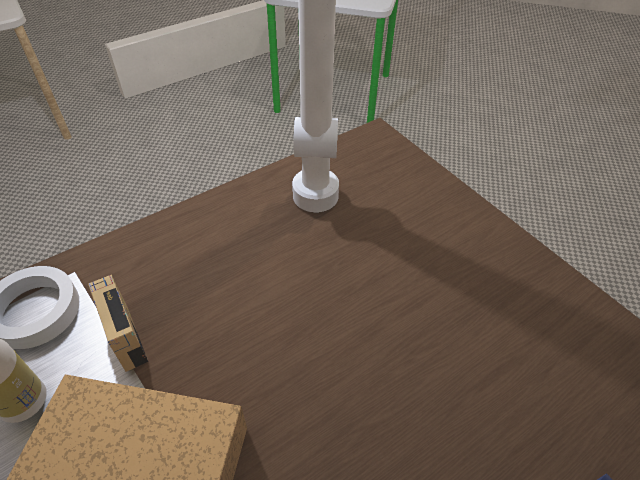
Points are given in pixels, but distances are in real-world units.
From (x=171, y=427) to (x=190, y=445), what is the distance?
0.03m

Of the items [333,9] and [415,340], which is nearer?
[333,9]

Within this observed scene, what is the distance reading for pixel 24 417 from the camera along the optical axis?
541mm

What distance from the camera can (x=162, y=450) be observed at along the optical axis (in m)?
0.47

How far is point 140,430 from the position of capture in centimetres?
47.9

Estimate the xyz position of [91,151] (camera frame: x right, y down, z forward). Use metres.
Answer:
(-0.840, -0.326, 1.852)

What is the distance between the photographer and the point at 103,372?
582 millimetres

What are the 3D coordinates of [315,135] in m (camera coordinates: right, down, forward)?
(-0.006, -0.138, 0.664)

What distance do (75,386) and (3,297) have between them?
208 millimetres

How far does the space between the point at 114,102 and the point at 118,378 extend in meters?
1.76

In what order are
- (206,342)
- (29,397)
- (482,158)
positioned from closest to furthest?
(29,397)
(206,342)
(482,158)

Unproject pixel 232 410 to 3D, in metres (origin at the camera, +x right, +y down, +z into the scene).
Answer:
(-0.086, 0.167, 0.493)

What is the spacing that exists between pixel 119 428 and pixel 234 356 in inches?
6.05

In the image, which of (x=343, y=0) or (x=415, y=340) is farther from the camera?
(x=343, y=0)

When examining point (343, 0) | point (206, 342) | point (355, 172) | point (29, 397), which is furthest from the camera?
point (343, 0)

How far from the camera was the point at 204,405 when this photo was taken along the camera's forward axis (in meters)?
0.50

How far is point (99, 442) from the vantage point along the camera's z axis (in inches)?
18.55

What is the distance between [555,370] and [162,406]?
1.449 feet

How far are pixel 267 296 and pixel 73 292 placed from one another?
0.790ft

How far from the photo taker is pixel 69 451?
1.527 feet

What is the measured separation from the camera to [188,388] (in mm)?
571

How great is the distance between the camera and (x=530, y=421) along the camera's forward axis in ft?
1.80

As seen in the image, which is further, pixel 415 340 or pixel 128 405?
pixel 415 340
